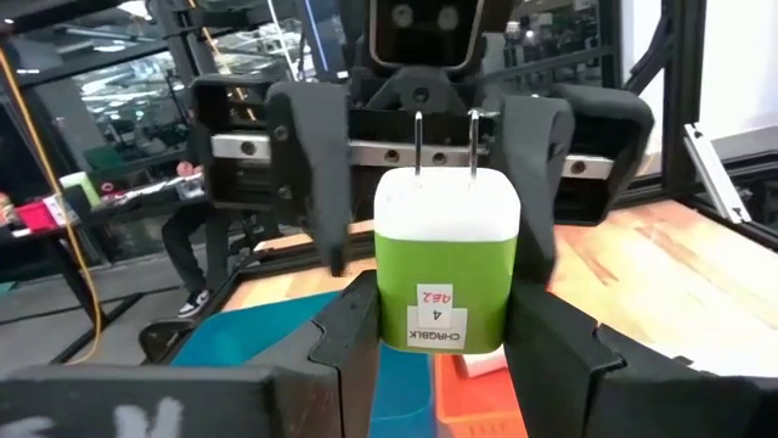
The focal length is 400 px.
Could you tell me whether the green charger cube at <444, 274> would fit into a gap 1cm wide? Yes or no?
no
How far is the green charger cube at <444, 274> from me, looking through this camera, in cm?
8.8cm
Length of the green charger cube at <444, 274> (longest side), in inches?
1.8in
